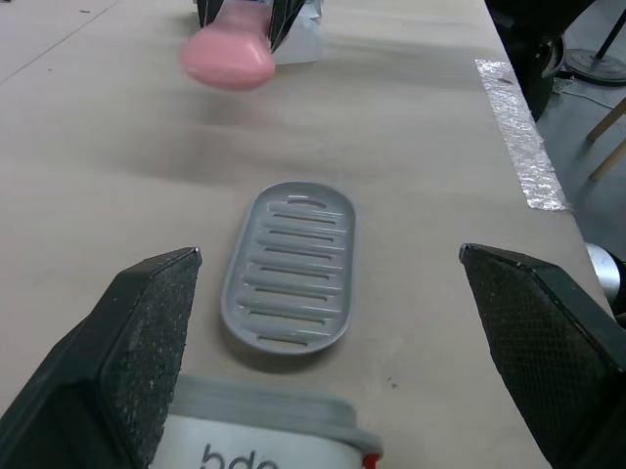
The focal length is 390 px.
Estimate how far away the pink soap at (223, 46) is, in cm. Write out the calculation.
Actual size ≈ 4.2 cm
Endpoints: (182, 49), (268, 43)
Apparent size = sqrt((268 - 182)^2 + (49 - 43)^2) = 86 px
Depth = focal length * actual size / apparent size = 390 * 4.2 / 86 = 19.0 cm
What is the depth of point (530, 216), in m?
0.217
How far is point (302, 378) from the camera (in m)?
0.150
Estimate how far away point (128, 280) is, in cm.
7.2
